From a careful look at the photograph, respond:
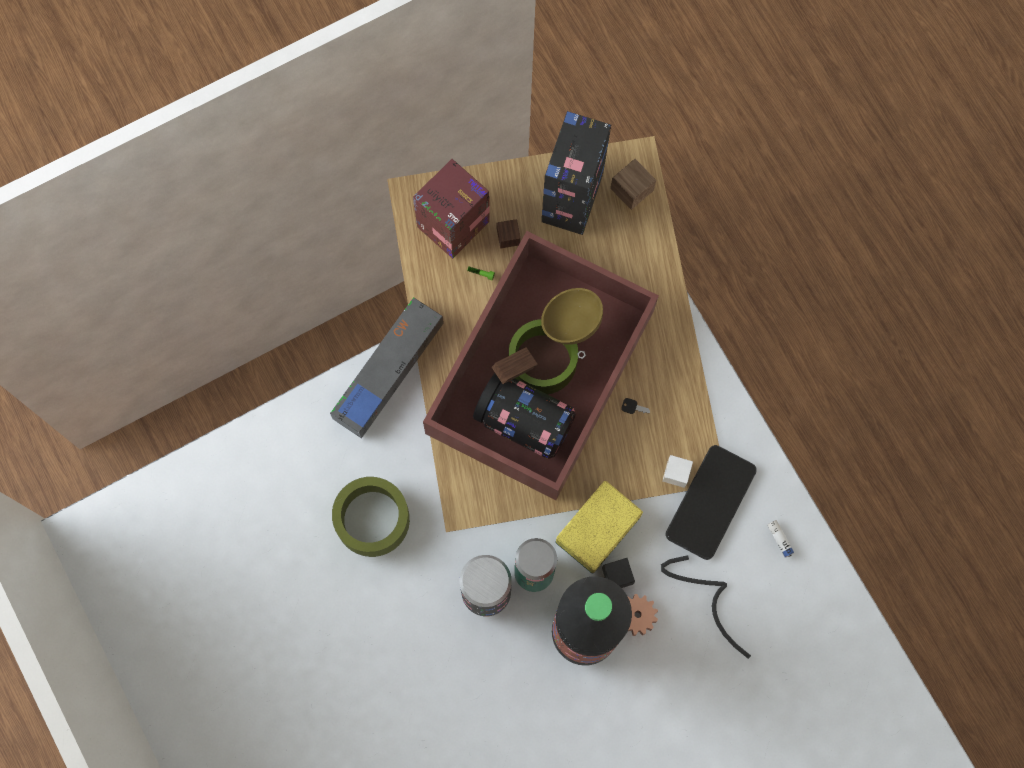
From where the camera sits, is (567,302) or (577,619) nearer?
(577,619)

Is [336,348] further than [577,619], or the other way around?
[336,348]

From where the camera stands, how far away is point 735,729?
210.7 centimetres

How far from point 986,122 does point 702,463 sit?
54.18 inches

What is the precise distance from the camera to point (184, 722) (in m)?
2.104

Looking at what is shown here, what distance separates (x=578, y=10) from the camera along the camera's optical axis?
325.3cm

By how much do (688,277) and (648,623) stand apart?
1.137 meters

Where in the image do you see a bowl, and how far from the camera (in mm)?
(572, 316), 2182 mm

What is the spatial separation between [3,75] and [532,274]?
4.878 feet

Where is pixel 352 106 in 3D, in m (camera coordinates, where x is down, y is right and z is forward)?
(-0.393, -0.226, 2.283)

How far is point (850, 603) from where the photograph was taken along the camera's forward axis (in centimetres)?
214.8

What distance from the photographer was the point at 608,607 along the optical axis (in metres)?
1.835

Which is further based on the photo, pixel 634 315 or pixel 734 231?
pixel 734 231

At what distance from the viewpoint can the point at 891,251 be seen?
10.278 feet

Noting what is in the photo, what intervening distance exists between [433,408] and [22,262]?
0.599 metres

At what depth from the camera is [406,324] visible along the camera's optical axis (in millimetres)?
2196

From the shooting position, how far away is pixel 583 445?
85.37 inches

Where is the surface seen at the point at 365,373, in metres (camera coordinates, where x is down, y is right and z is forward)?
(-0.014, -0.198, 2.179)
